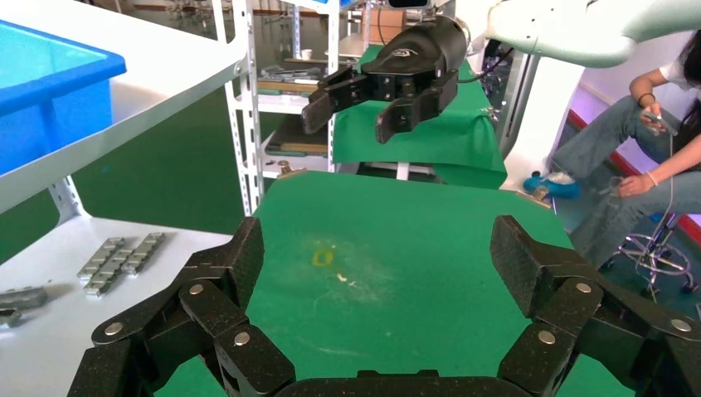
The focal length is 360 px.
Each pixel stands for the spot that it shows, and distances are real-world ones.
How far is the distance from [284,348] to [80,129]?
32.6 centimetres

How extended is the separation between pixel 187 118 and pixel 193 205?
4.506ft

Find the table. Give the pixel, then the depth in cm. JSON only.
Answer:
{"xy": [397, 224], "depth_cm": 69.2}

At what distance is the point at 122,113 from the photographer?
1.445 ft

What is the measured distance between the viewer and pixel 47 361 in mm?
526

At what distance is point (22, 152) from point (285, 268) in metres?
0.354

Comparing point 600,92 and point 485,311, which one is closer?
point 485,311

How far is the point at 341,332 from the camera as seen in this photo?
473mm

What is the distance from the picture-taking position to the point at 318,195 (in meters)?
0.765

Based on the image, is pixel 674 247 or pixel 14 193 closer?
pixel 14 193

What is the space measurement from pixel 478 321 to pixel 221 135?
8.829ft

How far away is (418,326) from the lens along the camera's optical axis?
1.608 ft

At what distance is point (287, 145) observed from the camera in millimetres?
1933

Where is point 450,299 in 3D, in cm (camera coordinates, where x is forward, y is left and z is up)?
(53.6, -15.0, -15.1)

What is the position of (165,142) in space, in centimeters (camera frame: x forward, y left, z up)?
(267.3, 137.2, 41.8)

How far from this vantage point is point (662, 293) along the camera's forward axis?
5.542ft

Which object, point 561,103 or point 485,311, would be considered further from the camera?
point 561,103

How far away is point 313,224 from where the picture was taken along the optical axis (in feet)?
2.217
